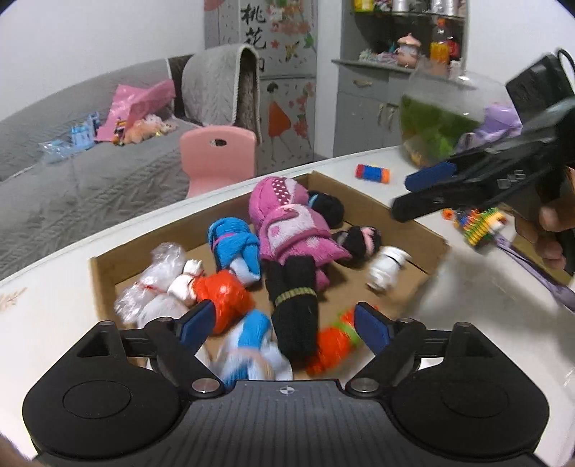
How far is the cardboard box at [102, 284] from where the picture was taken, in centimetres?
approximately 21.7 cm
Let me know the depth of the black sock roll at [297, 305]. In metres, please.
approximately 0.194 m
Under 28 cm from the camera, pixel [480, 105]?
no
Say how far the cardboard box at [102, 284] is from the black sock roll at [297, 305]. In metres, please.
approximately 0.189 m
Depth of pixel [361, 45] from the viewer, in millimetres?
approximately 1122 mm
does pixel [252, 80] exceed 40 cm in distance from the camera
yes
